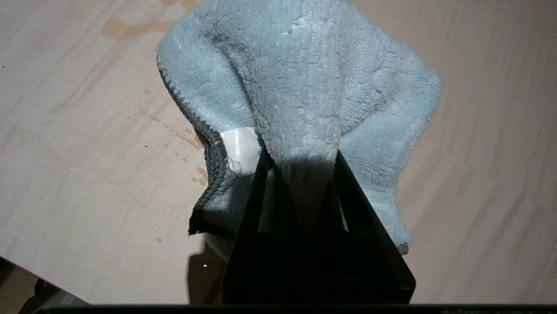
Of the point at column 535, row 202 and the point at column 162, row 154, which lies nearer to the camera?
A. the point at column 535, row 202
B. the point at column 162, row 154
B. the point at column 162, row 154
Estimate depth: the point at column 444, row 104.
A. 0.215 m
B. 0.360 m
A. 0.215 m
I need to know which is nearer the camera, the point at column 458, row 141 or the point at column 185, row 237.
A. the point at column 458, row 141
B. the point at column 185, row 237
B. the point at column 185, row 237
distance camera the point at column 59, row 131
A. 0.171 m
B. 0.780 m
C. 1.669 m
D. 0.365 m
A. 0.171 m
